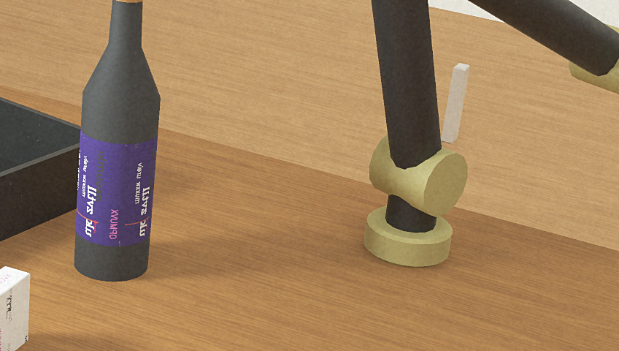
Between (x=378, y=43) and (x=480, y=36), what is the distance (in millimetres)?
4219

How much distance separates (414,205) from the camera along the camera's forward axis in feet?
4.476

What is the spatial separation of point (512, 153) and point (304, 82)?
84.3 cm

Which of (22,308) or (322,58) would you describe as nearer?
(22,308)

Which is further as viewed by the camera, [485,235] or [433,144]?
[485,235]

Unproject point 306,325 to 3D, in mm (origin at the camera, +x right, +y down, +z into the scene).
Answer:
(-3, 147, 1235)

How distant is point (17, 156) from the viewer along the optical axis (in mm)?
1505

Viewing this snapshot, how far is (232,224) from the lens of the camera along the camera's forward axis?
142.8cm

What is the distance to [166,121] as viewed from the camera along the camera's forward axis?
403.7cm

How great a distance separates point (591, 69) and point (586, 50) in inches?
1.91

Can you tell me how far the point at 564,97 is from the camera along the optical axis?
475.5 centimetres

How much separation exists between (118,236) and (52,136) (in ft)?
0.855

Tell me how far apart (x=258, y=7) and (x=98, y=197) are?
4246 millimetres

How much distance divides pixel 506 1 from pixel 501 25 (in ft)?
14.401

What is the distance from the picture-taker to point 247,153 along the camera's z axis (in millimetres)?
1630

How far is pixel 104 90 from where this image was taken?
47.30 inches

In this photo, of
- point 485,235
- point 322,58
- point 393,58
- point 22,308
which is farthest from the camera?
point 322,58

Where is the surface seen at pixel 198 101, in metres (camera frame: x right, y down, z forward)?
(-0.373, -0.250, 4.243)

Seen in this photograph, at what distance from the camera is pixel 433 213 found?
136.2 cm

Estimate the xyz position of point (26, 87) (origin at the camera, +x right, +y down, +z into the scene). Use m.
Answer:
(-0.937, -0.291, 4.171)

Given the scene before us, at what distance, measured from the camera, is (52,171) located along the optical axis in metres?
1.363

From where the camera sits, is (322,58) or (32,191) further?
(322,58)

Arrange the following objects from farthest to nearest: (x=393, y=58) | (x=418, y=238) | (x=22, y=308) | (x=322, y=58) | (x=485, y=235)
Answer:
(x=322, y=58)
(x=485, y=235)
(x=418, y=238)
(x=393, y=58)
(x=22, y=308)
